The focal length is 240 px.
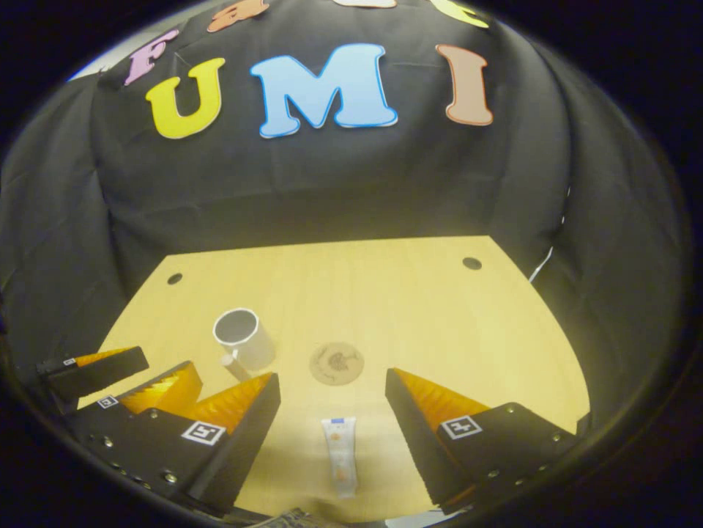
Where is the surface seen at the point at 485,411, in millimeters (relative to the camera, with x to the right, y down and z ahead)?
(60, 71, 70)

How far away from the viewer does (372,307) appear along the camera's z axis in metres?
0.476

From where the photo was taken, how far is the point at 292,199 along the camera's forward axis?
2.084ft

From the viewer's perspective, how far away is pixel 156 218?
63.2 cm

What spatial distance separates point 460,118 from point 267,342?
0.736 metres

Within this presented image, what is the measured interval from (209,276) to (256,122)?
0.523 meters

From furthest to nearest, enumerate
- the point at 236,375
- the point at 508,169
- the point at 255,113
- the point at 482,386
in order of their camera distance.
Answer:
1. the point at 508,169
2. the point at 255,113
3. the point at 482,386
4. the point at 236,375

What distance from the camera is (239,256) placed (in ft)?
2.256

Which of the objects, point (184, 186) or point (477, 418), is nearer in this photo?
point (477, 418)

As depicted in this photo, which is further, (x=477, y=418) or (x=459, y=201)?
(x=459, y=201)

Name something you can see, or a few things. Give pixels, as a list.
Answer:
- soft toothpaste (340, 456)

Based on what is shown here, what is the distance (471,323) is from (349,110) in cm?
61.2

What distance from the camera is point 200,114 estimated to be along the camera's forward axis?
0.456m

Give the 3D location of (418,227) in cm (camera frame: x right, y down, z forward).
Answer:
(20.2, -12.3, 68.2)

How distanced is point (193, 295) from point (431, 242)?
70.5 centimetres

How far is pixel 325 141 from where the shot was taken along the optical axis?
53.2cm

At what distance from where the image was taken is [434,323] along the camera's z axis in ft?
1.397

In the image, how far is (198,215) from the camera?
2.160 ft
